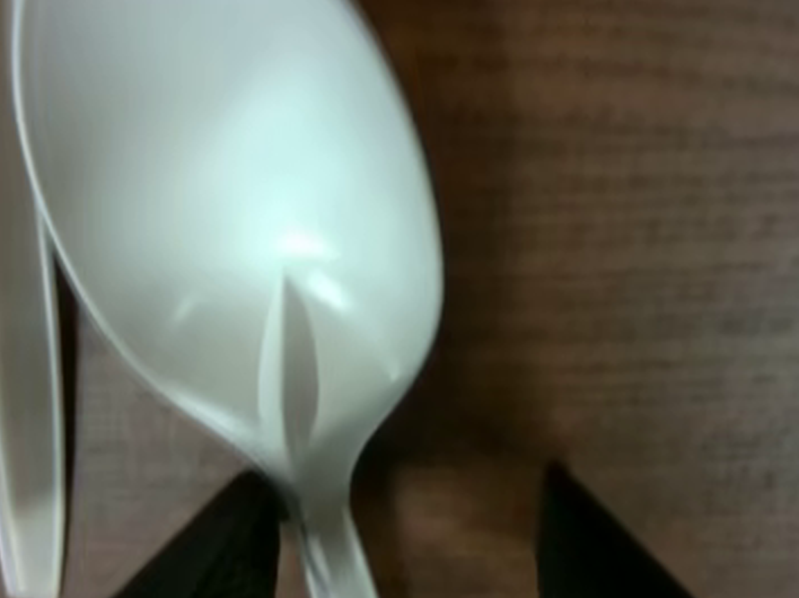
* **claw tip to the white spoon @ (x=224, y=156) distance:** 5.1 cm
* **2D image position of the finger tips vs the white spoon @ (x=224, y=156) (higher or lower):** lower
